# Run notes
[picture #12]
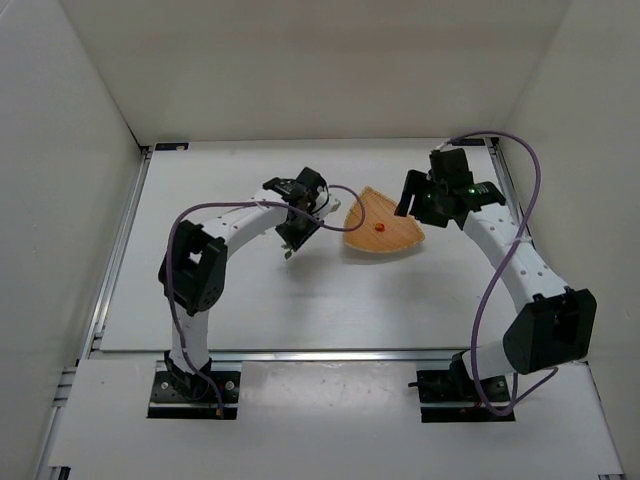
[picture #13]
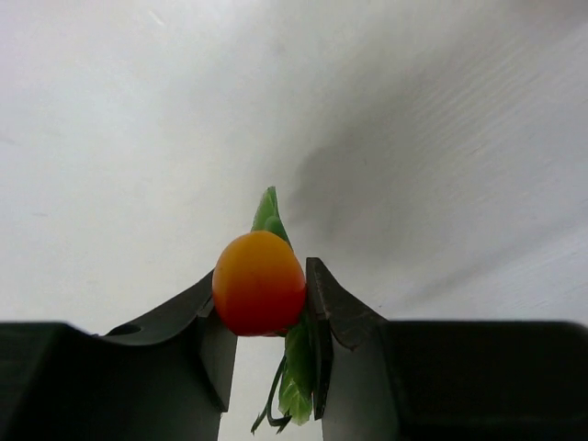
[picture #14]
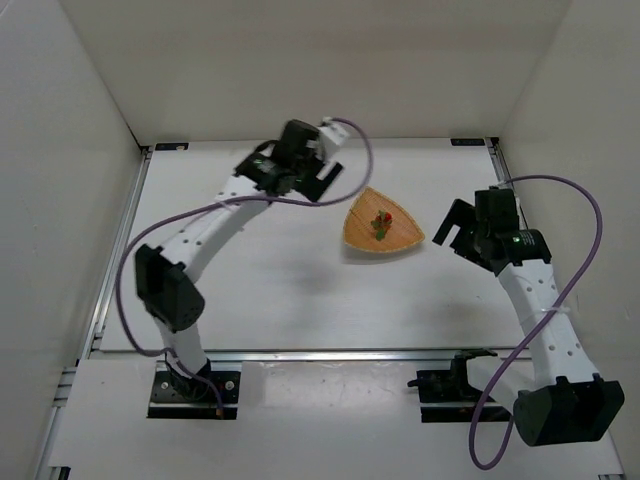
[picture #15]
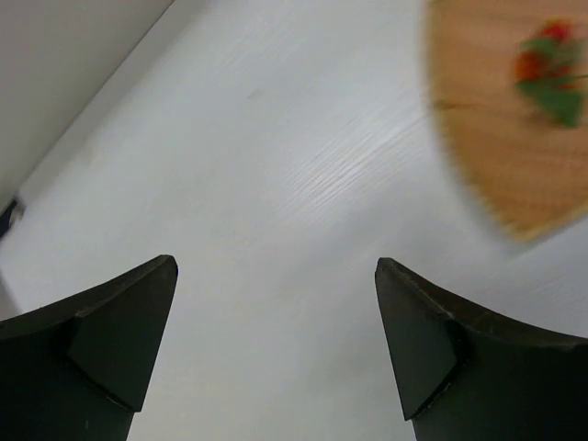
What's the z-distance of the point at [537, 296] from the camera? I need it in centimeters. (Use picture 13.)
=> Approximately 21.6 centimetres.
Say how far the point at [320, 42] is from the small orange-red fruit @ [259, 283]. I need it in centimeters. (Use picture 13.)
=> Straight line: 11.0 centimetres.
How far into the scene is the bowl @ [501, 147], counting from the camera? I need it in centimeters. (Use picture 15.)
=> 30.9 centimetres.
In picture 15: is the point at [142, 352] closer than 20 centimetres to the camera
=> Yes.
